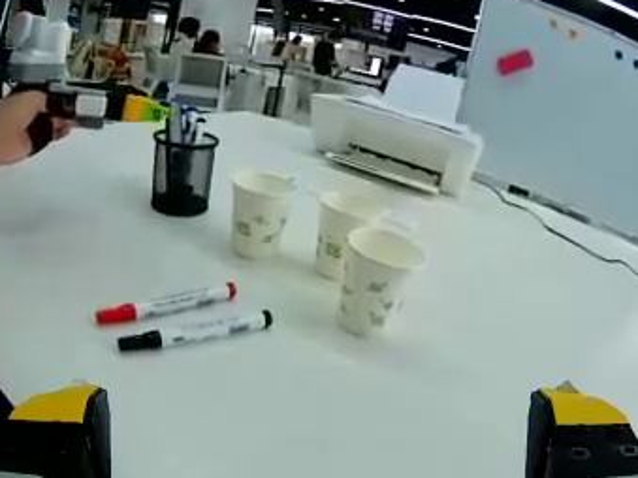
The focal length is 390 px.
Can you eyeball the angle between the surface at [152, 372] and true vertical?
90 degrees
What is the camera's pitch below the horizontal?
24 degrees
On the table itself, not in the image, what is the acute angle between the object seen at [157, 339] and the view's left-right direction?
36 degrees
